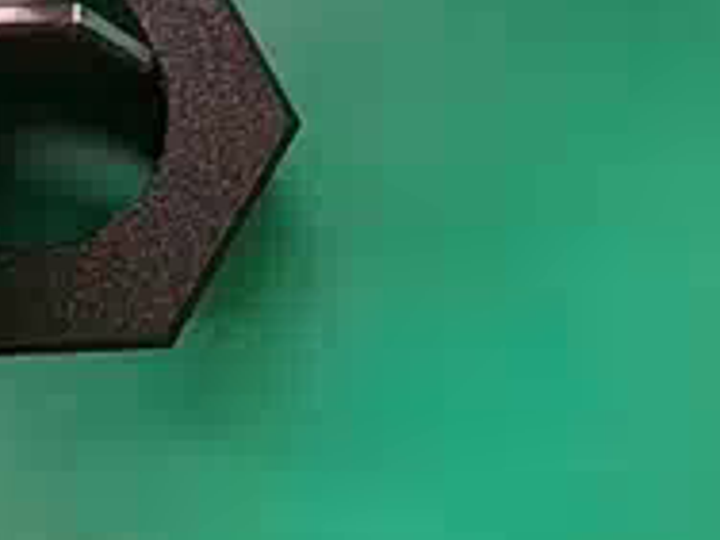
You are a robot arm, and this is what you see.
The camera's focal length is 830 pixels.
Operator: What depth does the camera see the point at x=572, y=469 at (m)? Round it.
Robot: I'd estimate 0.30 meters.
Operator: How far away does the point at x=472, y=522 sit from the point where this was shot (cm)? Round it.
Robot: The point at x=472, y=522 sits about 29 centimeters away.
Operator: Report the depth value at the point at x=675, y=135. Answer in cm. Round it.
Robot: 30 centimeters, roughly.
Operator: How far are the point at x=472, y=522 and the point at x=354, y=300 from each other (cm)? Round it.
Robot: Best guess: 9 centimeters.
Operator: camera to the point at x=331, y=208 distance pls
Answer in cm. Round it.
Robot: Close to 30 centimeters.
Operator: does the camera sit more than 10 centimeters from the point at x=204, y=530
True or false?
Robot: True.
